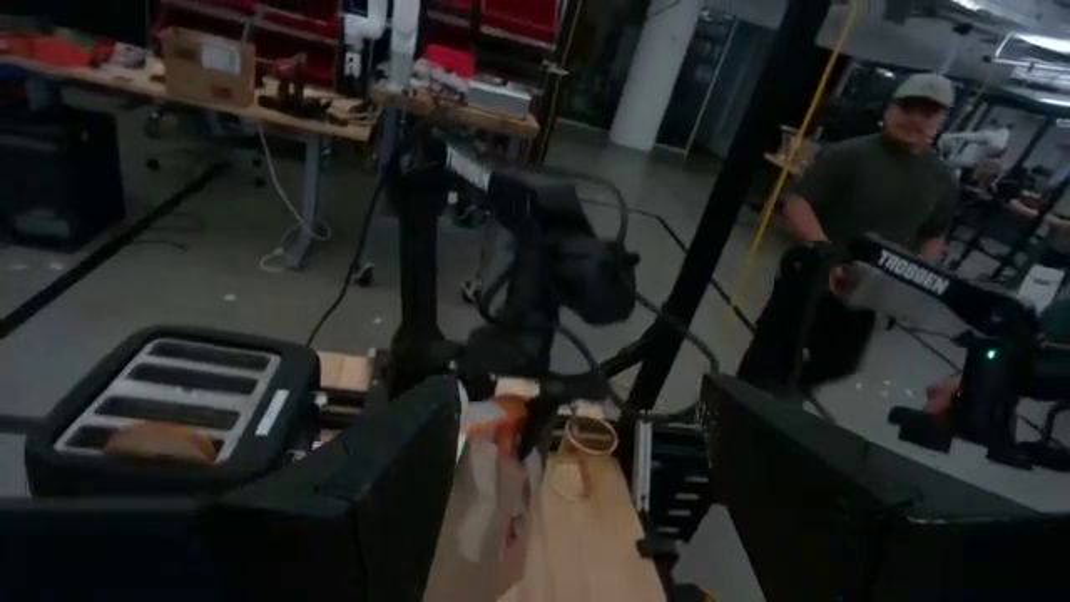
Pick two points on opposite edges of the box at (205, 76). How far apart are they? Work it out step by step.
Real span ≈ 29.6 cm
Opposite edges: (202, 101), (211, 35)
Span in pixels = √((211 − 202)² + (101 − 35)²) = 67 px
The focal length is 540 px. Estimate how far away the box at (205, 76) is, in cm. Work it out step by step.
Distance from the camera = focal length × real span / span in pixels = 540 × 29.6 / 67 = 238.6 cm
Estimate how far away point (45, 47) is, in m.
2.401
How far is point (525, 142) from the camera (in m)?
2.827
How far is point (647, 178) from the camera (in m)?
5.985
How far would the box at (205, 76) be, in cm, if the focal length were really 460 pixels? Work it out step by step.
Distance from the camera = focal length × real span / span in pixels = 460 × 29.6 / 67 = 203.2 cm
